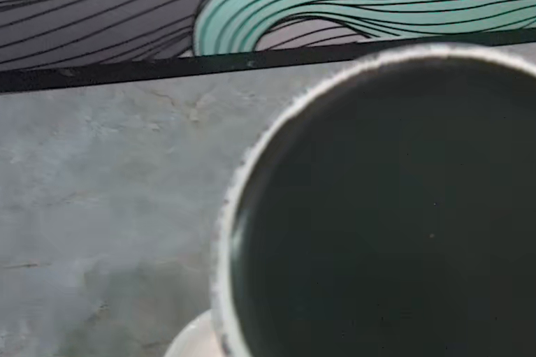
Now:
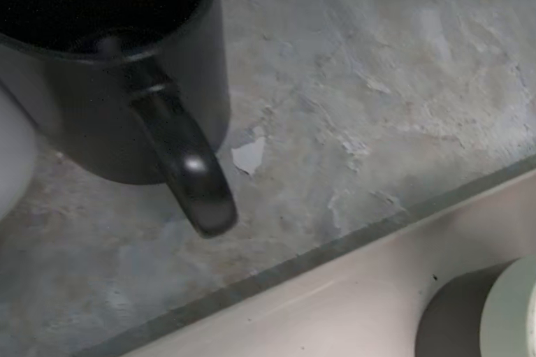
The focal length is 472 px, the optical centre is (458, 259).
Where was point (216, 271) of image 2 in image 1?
out of view
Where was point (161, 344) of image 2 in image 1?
out of view
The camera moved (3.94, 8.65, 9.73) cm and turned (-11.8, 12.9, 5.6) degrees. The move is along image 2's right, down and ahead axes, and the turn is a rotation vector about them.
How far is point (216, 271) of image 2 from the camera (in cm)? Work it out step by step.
Same point in image 1: out of view, so can't triangulate
Depth by eye ≈ 22.8 cm
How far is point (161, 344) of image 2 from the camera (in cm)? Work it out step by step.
Same point in image 1: out of view, so can't triangulate
Depth by eye ≈ 20.1 cm
